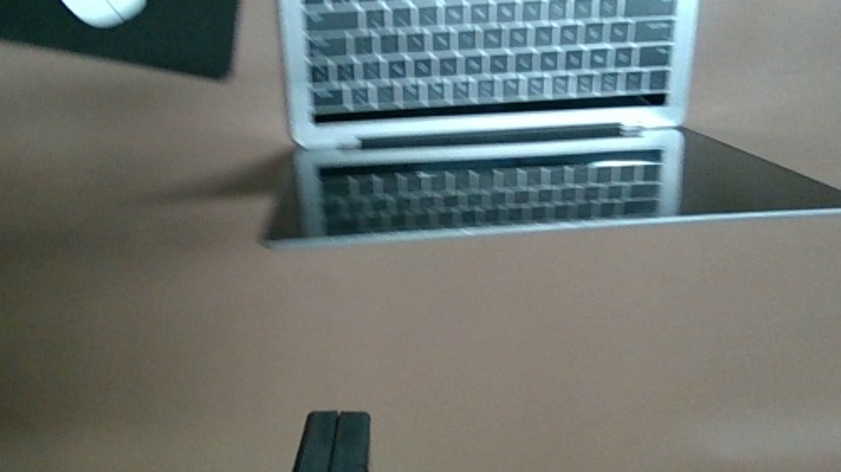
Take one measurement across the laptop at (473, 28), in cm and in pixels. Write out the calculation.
True size ~ 30.5 cm
Edge pixels: (280, 34), (696, 23)
Size in the image = sqrt((696 - 280)**2 + (34 - 23)**2) = 416 px
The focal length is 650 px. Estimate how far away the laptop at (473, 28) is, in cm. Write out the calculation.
Distance = focal length * true size / size in the image = 650 * 30.5 / 416 = 47.7 cm
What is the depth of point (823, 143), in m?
0.521
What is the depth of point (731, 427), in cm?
61.8
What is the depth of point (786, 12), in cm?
48.3
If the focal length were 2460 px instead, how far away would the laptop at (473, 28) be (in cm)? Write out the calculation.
Distance = focal length * true size / size in the image = 2460 * 30.5 / 416 = 180.4 cm
